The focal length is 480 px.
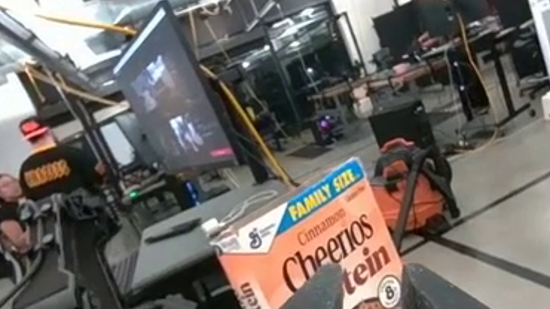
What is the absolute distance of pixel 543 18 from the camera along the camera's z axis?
13.437ft

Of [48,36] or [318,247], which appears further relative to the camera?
[48,36]

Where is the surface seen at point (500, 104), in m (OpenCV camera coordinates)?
(2.337, -0.523, 4.799)

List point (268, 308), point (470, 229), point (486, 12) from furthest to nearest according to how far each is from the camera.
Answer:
point (486, 12), point (470, 229), point (268, 308)

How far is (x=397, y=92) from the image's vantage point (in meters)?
5.042

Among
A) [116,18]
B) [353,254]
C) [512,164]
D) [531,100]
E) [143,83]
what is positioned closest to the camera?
[353,254]

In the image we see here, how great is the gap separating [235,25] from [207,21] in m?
0.321

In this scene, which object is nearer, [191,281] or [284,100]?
[191,281]

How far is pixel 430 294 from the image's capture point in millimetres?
82

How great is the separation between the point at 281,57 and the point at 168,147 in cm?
461.7

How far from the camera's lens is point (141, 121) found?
1.516 metres

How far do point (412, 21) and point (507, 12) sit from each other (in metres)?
0.945

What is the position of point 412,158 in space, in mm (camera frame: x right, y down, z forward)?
(888, 23, 3024)

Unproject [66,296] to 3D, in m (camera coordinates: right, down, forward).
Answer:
(-0.198, 0.136, 0.471)

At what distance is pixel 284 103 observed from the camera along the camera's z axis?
5914 millimetres

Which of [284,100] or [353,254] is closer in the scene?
[353,254]

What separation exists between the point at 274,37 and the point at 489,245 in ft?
12.907

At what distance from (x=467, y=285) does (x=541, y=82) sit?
3524 mm

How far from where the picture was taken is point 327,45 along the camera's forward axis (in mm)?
5891

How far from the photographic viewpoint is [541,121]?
4487mm

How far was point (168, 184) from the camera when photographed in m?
3.800

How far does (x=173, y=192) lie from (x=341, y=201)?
336.8 cm

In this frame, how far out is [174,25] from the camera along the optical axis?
1030 mm
